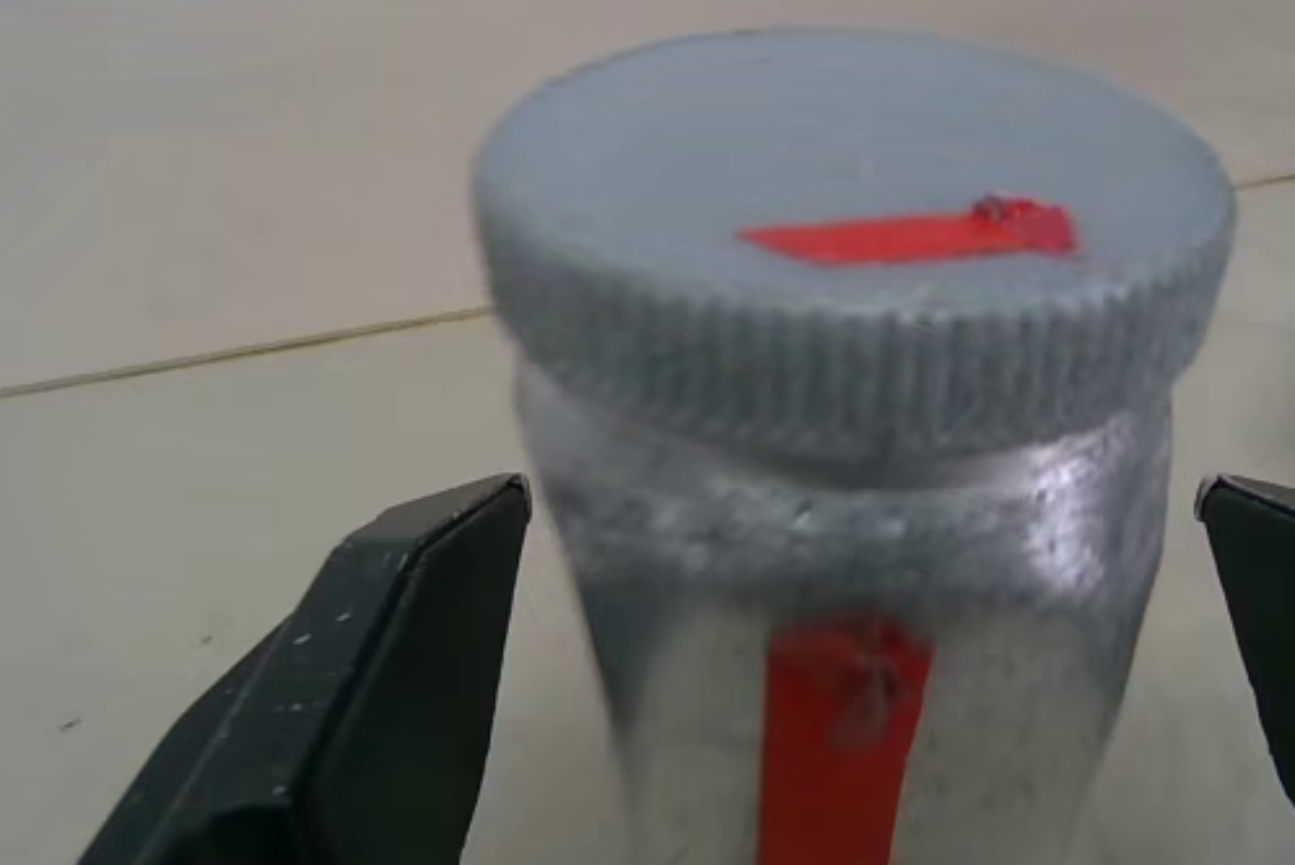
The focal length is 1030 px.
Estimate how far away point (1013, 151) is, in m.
0.065
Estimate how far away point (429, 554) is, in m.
0.075
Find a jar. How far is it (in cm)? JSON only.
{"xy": [865, 583], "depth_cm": 6.3}
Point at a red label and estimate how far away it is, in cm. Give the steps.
Location: (1005, 224)
Edge pixels: (743, 238), (1072, 223)
Span in the image = √((1072 - 743)² + (238 - 223)²) = 329 px
Real span ≈ 1.9 cm
Distance = focal length · real span / span in the image = 1030 · 1.9 / 329 = 5.9 cm
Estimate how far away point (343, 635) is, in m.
0.066
